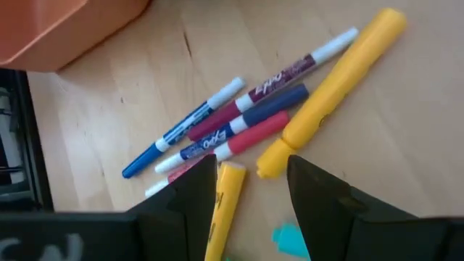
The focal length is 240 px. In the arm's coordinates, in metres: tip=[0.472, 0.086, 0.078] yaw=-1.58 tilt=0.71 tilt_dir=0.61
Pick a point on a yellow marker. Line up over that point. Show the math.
Yellow marker: at (380, 32)
Where the gripper would land: (291, 173)
Gap right in the image ≈ 0.063 m
Gap up in the image ≈ 0.084 m
Image right, in the arm's axes = (cos(yaw), sin(yaw)) = (cos(-1.58), sin(-1.58)) = (-0.009, -1.000)
Image up, in the arm's axes = (-sin(yaw), cos(yaw)) = (1.000, -0.009)
Move = gap right × image right + gap up × image up = 0.063 × (-0.009, -1.000) + 0.084 × (1.000, -0.009) = (0.083, -0.064) m
Target = tip + move = (0.472, 0.086) + (0.083, -0.064) = (0.555, 0.022) m
Distance to move = √(0.083² + (-0.064)²) = 0.105 m
Lined up already (within 0.02 m)? 0.105 ≥ 0.02, so no
